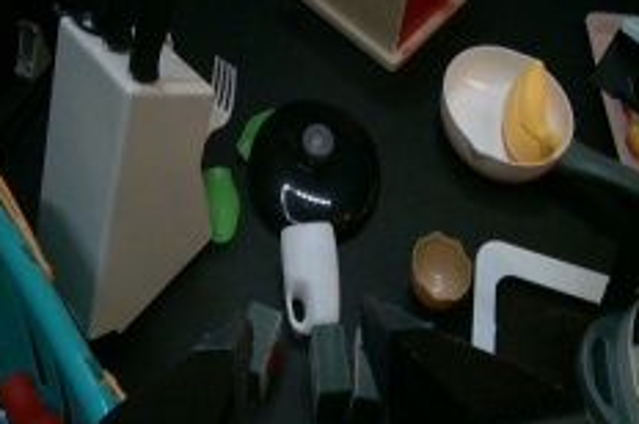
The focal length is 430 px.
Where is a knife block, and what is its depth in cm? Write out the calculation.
Position in the image: (122, 191)
Opposite edges: (43, 178), (200, 181)
Size in pixels = √((200 - 43)² + (181 - 178)²) = 157 px
Actual size ≈ 9.8 cm
Distance = focal length · actual size / size in pixels = 430 · 9.8 / 157 = 26.8 cm
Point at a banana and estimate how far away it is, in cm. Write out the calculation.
Position in the image: (530, 136)
Opposite edges: (518, 76), (535, 162)
Size in pixels = √((535 - 518)² + (162 - 76)²) = 88 px
Actual size ≈ 7.7 cm
Distance = focal length · actual size / size in pixels = 430 · 7.7 / 88 = 37.6 cm
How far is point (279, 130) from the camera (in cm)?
36.8
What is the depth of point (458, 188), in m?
0.380
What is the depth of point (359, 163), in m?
0.361
